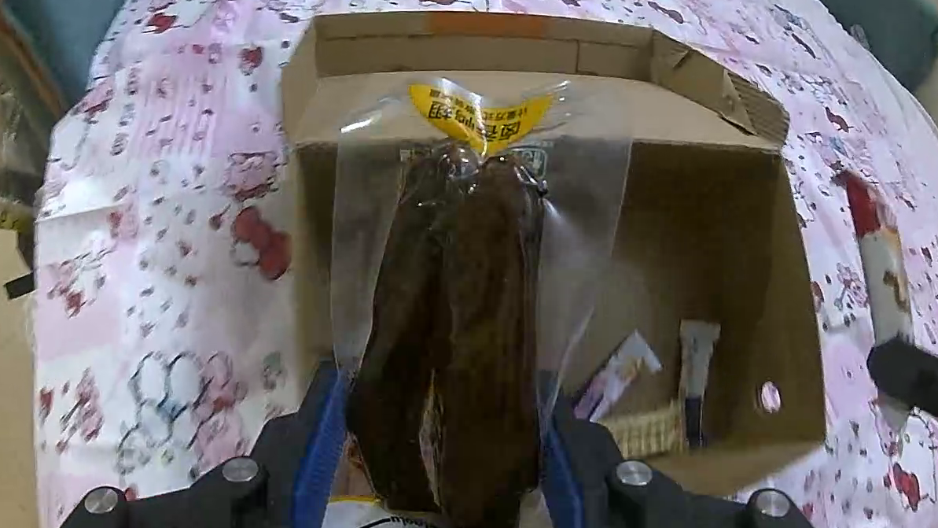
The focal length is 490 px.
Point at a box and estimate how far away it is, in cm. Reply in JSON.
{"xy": [709, 244], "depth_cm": 31.2}
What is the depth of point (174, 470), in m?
0.25
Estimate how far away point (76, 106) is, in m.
0.36
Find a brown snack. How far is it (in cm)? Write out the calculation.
Pixel: (487, 382)
Edges: (450, 347), (535, 349)
Apparent size = √((535 - 450)² + (349 - 347)²) = 85 px
Actual size ≈ 1.8 cm
Depth = focal length × actual size / apparent size = 490 × 1.8 / 85 = 10.4 cm
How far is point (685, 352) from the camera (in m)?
0.30
